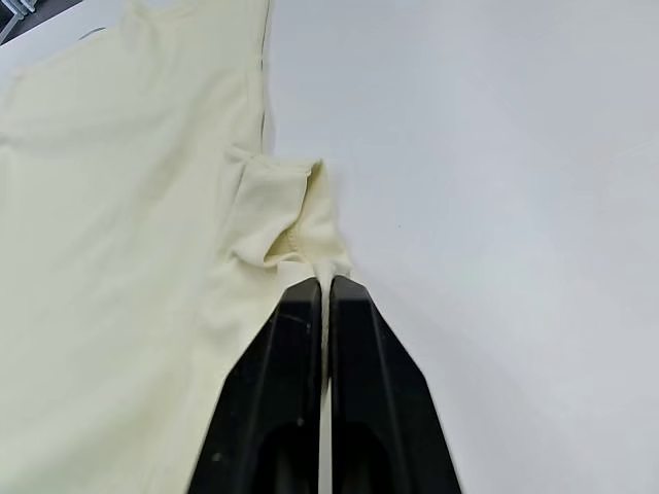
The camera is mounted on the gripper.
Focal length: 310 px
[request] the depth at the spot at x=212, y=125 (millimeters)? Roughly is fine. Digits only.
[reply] 217
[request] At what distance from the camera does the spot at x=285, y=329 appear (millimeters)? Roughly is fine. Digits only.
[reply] 69
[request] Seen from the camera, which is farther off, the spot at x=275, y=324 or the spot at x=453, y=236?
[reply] spot at x=453, y=236
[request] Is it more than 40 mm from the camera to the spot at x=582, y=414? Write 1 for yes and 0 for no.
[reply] 1
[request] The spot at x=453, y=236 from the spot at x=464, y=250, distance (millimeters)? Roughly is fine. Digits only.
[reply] 9
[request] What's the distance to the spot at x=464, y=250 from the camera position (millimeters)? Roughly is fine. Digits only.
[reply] 143
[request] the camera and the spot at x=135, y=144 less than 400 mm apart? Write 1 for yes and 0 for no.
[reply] 1
